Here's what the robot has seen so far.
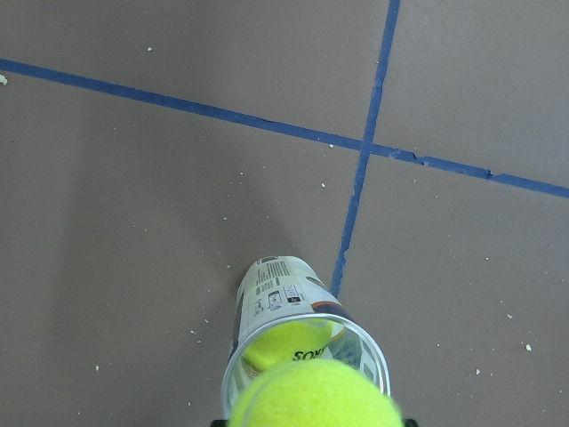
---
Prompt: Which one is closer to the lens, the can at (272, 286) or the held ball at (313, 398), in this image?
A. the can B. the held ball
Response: B. the held ball

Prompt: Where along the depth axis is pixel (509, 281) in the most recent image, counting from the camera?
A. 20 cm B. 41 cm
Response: B. 41 cm

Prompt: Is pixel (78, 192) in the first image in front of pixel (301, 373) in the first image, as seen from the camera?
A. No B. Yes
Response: A. No

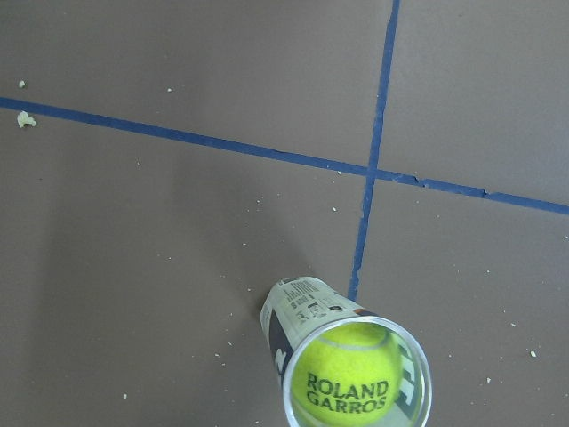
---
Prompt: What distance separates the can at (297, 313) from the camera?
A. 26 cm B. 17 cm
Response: A. 26 cm

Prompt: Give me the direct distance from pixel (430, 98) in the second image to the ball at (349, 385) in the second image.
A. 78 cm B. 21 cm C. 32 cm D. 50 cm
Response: C. 32 cm

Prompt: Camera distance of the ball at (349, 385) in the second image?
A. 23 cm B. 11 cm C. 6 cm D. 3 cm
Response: A. 23 cm

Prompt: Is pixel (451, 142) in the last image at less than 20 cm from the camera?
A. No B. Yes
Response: A. No

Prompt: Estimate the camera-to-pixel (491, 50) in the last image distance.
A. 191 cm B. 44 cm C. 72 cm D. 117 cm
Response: B. 44 cm

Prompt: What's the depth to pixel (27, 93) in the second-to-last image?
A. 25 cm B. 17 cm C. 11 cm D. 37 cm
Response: D. 37 cm

